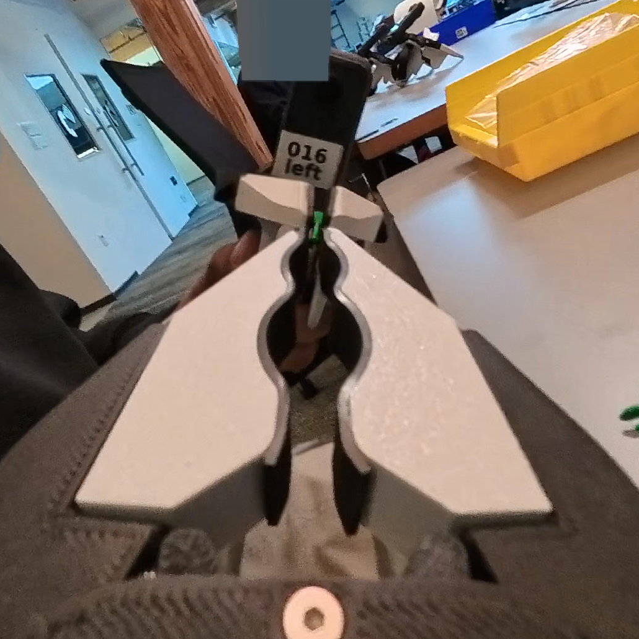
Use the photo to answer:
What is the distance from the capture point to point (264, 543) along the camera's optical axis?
0.34 m

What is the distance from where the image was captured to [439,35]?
1.89m

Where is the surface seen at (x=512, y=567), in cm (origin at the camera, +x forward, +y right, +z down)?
(6.1, 2.3, 2.8)

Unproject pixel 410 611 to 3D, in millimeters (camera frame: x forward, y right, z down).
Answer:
(54, 9, 29)

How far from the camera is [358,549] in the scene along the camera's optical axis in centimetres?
32.3

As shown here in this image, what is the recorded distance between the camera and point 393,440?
75mm

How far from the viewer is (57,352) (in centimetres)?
31.5

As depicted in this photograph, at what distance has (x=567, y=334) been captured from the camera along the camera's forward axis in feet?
0.98

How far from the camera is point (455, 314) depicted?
1.214ft

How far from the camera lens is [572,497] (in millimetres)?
68

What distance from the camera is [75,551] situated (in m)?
0.06
